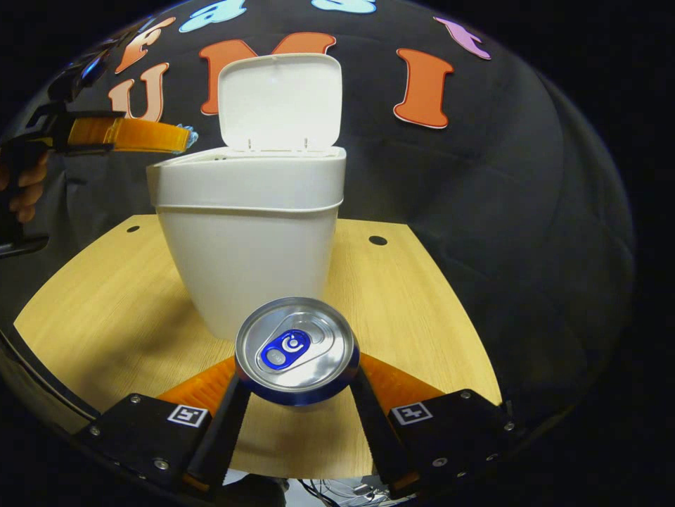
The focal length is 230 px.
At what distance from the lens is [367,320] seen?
0.371 metres

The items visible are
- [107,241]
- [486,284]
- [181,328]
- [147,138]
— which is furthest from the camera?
[486,284]

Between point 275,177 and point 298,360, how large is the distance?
0.449 feet

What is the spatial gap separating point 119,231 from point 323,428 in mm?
901

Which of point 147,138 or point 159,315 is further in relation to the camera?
point 159,315

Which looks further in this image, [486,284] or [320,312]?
[486,284]

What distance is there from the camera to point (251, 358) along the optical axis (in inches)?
3.84

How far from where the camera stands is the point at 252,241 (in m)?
0.187

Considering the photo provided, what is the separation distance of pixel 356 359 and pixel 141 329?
0.374 meters

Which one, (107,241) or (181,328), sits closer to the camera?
(181,328)

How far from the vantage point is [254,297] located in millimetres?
231

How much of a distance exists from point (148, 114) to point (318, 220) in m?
0.712

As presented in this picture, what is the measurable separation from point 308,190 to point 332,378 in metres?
0.141

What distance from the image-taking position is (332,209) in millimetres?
187

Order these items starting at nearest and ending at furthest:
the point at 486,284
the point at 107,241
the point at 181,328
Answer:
the point at 181,328
the point at 107,241
the point at 486,284

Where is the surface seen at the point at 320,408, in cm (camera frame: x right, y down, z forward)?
(-1.0, 22.0, 22.1)

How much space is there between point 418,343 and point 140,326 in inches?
18.94

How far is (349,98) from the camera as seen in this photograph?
0.431 meters

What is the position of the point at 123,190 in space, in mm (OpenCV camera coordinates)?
(-814, -299, 540)

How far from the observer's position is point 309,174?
0.154 metres

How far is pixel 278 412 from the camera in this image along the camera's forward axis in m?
0.205

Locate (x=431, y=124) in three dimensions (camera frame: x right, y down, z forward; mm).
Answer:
(272, -386, 471)

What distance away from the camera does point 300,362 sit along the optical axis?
99 millimetres
